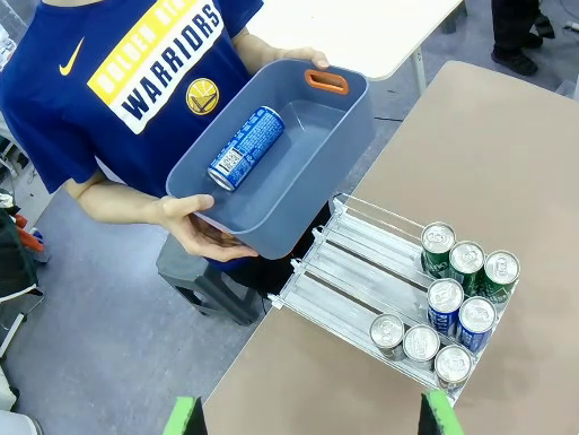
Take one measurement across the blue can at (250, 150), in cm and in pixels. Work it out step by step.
Actual span ≈ 5.1 cm
Edge pixels: (234, 137), (260, 159)
Span in pixels = √((260 − 234)² + (159 − 137)²) = 34 px
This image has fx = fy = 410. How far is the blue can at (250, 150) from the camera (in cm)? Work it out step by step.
Distance = focal length × actual span / span in pixels = 410 × 5.1 / 34 = 61.5 cm
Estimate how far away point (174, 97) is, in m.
0.580
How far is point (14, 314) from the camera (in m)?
2.327
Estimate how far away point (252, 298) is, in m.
1.787
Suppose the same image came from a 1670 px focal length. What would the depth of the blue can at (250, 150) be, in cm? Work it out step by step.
Distance = focal length × actual span / span in pixels = 1670 × 5.1 / 34 = 250.5 cm
